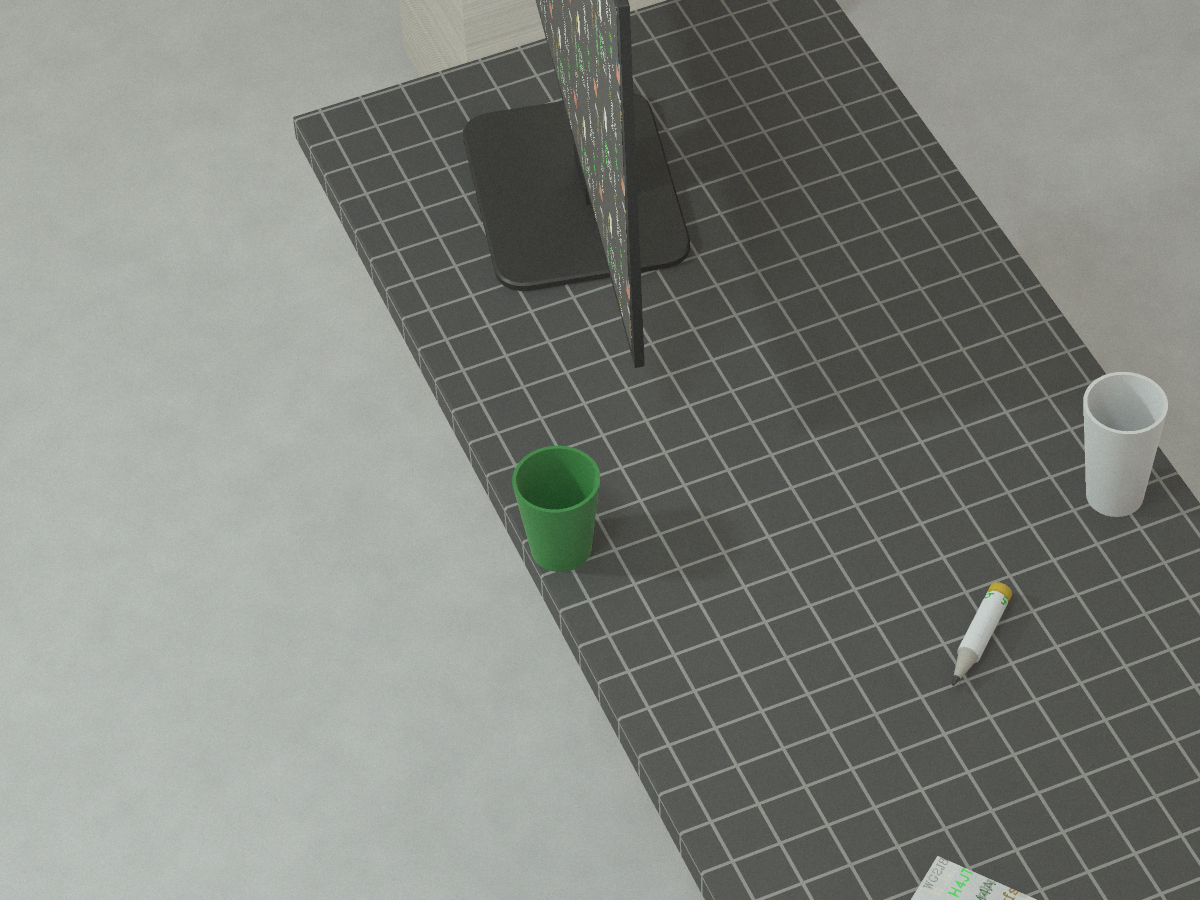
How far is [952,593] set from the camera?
2648 millimetres

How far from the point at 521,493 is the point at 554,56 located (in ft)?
1.46

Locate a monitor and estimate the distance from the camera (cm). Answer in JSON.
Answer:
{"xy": [564, 175], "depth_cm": 296.0}

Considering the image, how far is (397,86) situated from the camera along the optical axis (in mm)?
3059

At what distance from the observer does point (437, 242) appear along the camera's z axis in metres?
2.92

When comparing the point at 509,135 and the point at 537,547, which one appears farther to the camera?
the point at 509,135

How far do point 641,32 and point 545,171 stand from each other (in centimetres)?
20.8

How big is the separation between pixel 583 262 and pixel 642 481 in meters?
0.24

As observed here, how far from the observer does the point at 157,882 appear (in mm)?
3287

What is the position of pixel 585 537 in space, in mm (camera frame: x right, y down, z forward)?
(-11, 69, 2652)

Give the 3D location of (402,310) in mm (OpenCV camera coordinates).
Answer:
(-168, -118, 2873)

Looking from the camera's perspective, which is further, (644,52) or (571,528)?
(644,52)

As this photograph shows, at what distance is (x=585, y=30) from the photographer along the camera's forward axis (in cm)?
262.9

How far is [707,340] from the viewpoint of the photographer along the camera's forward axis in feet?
9.31

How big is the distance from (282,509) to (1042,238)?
917 mm

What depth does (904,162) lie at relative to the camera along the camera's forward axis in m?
2.97

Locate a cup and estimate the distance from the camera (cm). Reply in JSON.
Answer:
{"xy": [558, 505], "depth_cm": 268.9}

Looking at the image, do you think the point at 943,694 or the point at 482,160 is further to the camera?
the point at 482,160

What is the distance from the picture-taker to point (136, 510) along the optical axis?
11.821ft
